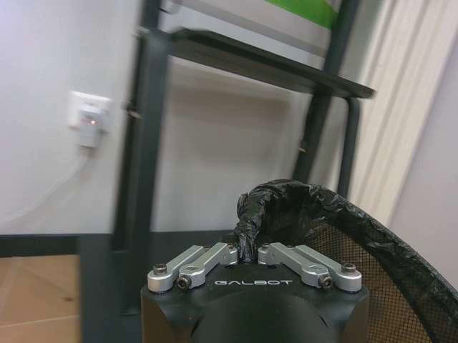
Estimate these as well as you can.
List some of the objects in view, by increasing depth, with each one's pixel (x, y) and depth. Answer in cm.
- black metal rack: [114, 268], 61.6 cm
- white wall socket: [77, 100], 65.9 cm
- white power plug: [91, 126], 66.1 cm

